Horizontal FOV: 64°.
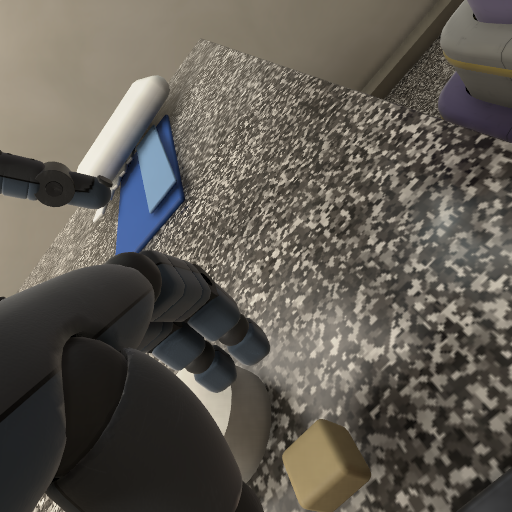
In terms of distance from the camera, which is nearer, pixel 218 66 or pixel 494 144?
pixel 494 144

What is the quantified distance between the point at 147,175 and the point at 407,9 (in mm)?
1387

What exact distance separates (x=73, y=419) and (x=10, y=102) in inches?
57.72

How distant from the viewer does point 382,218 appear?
0.716ft

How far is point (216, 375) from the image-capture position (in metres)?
0.17

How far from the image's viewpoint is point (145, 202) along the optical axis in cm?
51.6

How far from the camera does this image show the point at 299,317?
22.8 centimetres

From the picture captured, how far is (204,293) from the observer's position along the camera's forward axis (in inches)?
5.68

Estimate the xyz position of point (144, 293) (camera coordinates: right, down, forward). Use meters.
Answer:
(-0.027, 0.009, 0.100)

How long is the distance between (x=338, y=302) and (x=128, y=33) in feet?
4.33

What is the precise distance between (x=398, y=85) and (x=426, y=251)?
5.017ft

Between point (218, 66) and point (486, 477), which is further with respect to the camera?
point (218, 66)

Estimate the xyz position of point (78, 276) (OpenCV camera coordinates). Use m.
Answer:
(-0.039, 0.005, 0.089)

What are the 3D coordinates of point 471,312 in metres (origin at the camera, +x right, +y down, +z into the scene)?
(0.085, 0.022, 0.160)

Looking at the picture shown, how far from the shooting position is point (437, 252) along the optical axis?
0.18 metres

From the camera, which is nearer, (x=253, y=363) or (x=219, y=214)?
(x=253, y=363)

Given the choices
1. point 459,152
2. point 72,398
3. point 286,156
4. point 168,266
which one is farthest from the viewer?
point 286,156

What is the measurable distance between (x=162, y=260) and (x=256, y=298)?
0.14m

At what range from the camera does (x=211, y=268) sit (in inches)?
12.91

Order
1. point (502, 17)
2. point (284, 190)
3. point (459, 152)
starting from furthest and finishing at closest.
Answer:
point (502, 17)
point (284, 190)
point (459, 152)

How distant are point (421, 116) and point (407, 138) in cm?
1.5

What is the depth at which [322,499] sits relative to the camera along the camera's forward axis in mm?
138

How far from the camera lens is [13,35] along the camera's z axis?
1.16 meters
